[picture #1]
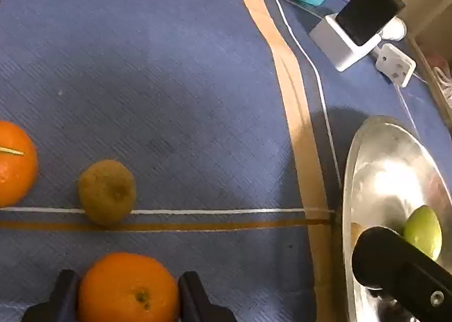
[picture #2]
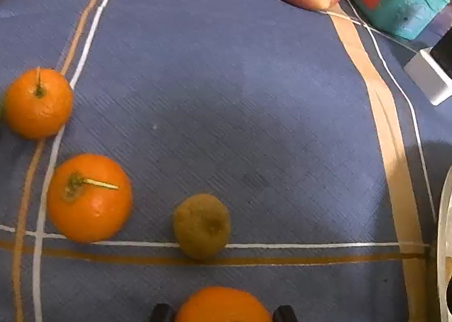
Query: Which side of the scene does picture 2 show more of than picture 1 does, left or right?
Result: left
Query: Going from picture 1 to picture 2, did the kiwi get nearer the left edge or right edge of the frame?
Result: right edge
